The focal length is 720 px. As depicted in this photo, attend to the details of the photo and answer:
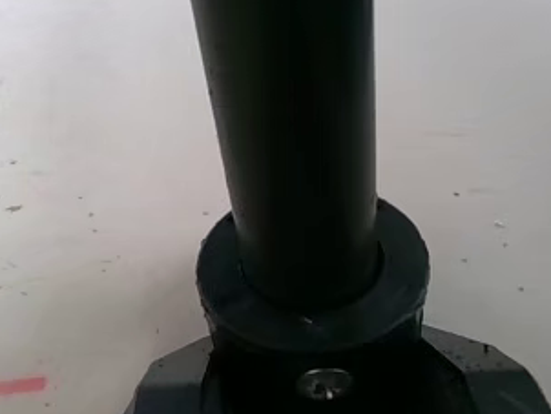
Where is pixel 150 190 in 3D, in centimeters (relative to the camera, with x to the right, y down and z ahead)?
(-2.4, -0.3, 13.6)

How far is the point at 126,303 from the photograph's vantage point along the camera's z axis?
115 mm

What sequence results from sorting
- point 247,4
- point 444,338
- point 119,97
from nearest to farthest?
point 247,4, point 444,338, point 119,97

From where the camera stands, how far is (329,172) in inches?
2.80

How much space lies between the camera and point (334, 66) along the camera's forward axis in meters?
0.065

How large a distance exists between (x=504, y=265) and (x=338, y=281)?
55mm

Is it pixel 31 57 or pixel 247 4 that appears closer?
pixel 247 4

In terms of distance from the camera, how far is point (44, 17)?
0.183 meters

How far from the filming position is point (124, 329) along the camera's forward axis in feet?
0.364

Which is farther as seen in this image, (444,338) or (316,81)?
(444,338)

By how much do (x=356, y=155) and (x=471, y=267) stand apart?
0.197 feet

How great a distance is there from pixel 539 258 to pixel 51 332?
0.083 meters

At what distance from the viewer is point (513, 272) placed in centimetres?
12.3

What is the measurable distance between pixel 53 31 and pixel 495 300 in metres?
0.123

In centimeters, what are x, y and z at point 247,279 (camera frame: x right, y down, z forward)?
(-0.3, 0.9, 8.4)

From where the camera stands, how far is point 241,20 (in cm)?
6.3

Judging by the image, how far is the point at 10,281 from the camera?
11.8 centimetres

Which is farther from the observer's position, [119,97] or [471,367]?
[119,97]

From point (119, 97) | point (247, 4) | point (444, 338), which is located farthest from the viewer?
point (119, 97)

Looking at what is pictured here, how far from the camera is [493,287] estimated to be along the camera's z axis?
0.120 m

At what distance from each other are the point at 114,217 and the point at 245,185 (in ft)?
0.203

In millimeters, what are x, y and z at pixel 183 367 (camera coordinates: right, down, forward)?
(-11, 19, 82)

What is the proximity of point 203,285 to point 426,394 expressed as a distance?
30mm
